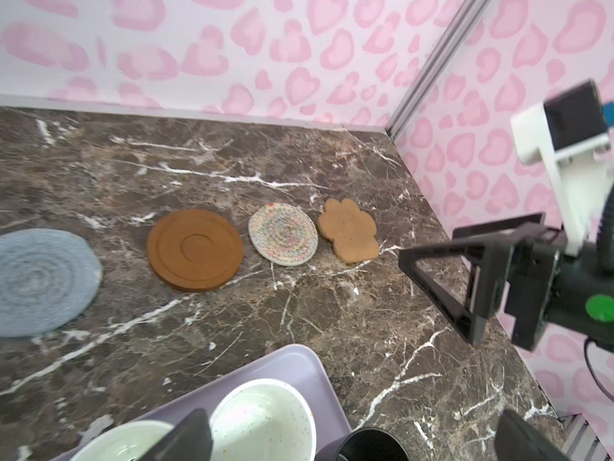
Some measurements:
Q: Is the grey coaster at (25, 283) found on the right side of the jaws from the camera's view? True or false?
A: False
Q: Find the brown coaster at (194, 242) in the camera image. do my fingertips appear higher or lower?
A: Lower
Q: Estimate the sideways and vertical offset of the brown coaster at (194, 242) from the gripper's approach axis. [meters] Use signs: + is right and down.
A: (-0.195, 0.069)
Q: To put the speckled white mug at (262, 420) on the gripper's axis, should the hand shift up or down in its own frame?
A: down
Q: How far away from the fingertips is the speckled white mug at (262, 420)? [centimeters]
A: 26.8
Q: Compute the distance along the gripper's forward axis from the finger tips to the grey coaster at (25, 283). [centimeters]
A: 18.8
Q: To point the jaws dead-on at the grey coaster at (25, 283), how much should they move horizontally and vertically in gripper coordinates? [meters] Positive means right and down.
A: (-0.310, 0.063)
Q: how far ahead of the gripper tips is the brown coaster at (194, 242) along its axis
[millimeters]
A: 290
